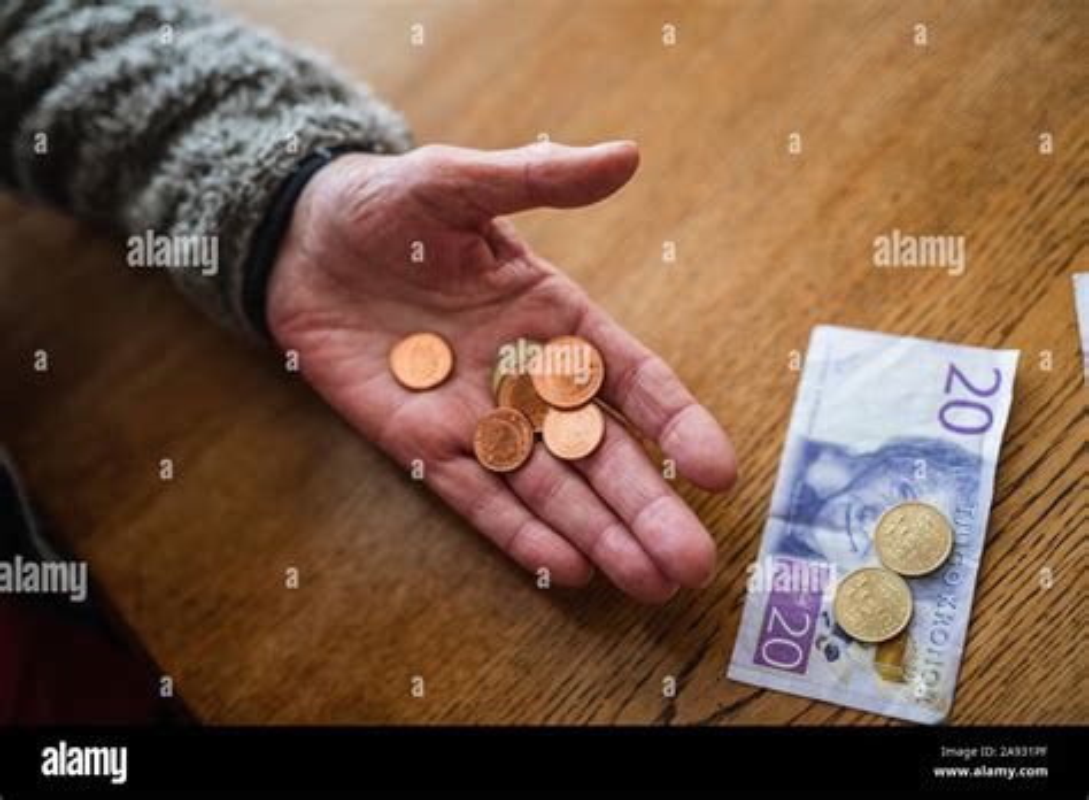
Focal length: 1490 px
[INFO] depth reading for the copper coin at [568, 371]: 48.3 cm
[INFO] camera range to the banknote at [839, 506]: 46.7 cm
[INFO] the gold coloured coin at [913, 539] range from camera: 45.4 cm
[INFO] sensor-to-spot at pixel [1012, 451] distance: 46.2 cm
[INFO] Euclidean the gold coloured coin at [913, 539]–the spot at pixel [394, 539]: 16.8 cm
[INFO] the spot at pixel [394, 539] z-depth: 49.6 cm
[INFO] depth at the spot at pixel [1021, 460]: 46.0 cm
